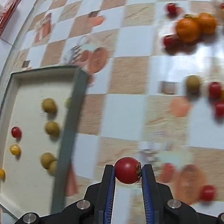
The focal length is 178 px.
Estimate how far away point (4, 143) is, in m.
0.343
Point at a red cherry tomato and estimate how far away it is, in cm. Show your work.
Location: (127, 170)
Endpoints: (126, 156), (129, 184)
Span in pixels = sqrt((129 - 126)**2 + (184 - 156)**2) = 28 px
Physical span ~ 2.0 cm
Depth = focal length * physical span / span in pixels = 178 * 2.0 / 28 = 12.7 cm
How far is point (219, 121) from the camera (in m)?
0.209
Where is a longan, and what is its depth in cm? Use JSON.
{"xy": [192, 83], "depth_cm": 21.2}
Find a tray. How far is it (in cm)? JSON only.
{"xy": [69, 113], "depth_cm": 25.9}
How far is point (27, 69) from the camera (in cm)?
36.8
